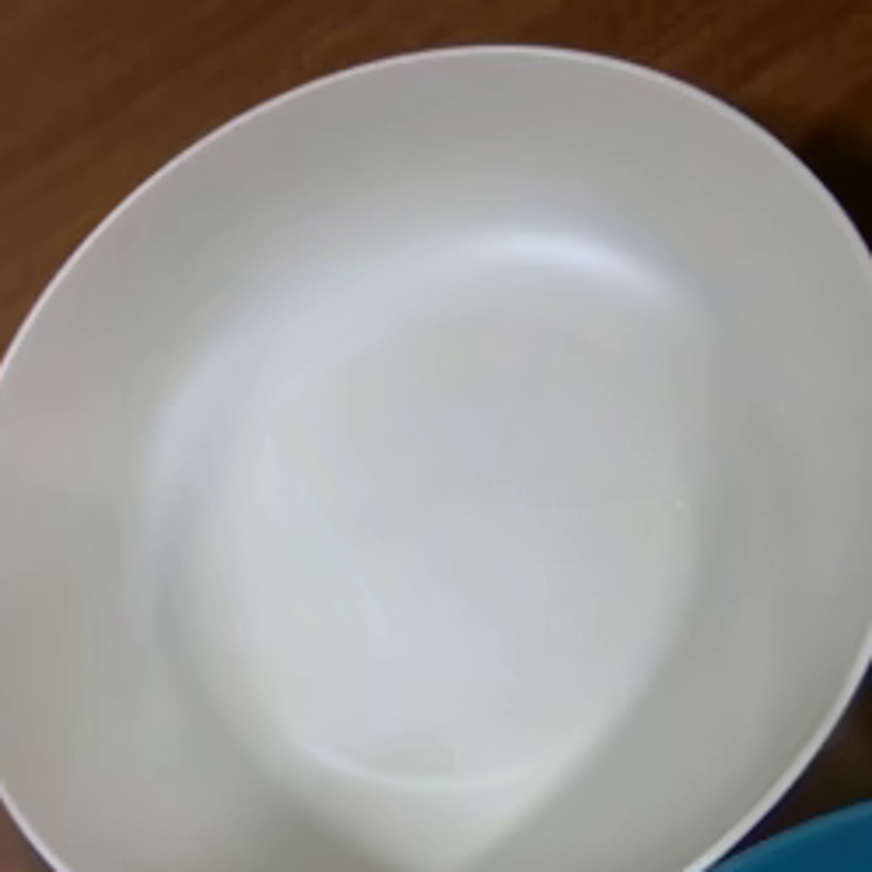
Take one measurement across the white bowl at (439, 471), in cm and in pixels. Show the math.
Physical size ≈ 20.0 cm
Opposite edges: (8, 802), (856, 236)
Size in the image = √((856 − 8)² + (802 − 236)²) = 1020 px
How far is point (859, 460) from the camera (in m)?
0.21
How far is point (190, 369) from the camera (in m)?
0.29
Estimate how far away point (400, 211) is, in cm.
28.6
